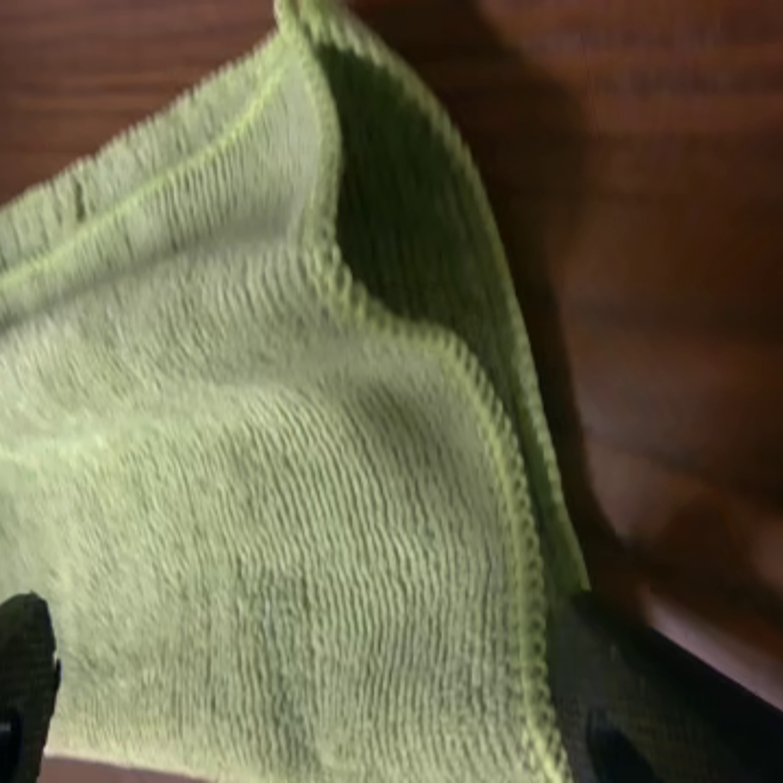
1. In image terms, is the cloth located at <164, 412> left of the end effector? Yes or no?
Yes.
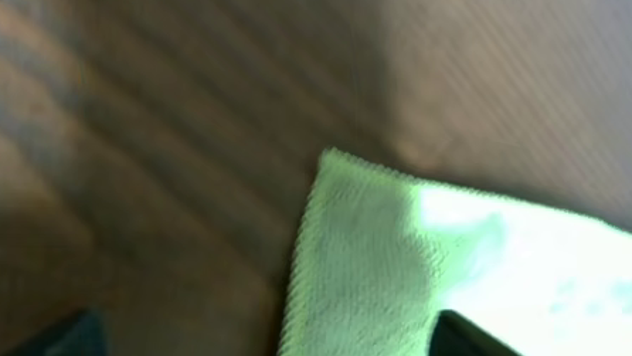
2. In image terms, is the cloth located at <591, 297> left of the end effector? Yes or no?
No.
